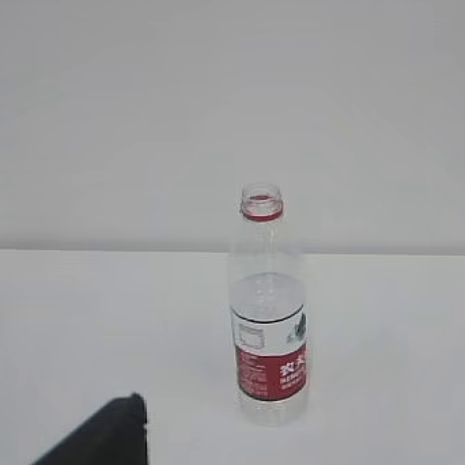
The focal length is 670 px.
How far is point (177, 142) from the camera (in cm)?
74.0
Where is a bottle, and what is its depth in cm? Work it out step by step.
Location: (268, 293)
Edges: (230, 305), (304, 303)
Apparent size = √((304 − 230)² + (305 − 303)²) = 74 px
Real size ≈ 5.8 cm
Distance from the camera = focal length × real size / apparent size = 670 × 5.8 / 74 = 52.5 cm
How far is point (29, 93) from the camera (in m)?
0.709
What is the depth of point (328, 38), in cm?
66.2
